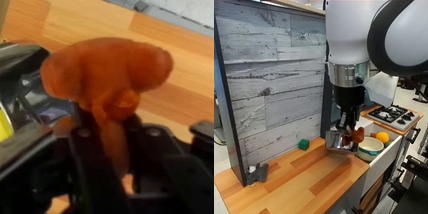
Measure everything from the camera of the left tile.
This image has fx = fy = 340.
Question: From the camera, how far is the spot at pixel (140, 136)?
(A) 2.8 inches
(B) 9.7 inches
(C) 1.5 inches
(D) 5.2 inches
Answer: (D)

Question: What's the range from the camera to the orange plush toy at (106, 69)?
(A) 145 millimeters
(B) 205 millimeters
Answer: (A)

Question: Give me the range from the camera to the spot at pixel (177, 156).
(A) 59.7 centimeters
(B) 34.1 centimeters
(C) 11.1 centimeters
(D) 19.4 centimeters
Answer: (C)

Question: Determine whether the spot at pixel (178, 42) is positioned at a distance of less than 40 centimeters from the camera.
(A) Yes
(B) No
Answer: (A)

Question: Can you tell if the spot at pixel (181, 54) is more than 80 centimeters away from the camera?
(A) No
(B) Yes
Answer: (A)

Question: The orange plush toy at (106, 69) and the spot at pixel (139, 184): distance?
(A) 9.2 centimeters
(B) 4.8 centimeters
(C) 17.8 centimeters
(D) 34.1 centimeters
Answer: (B)

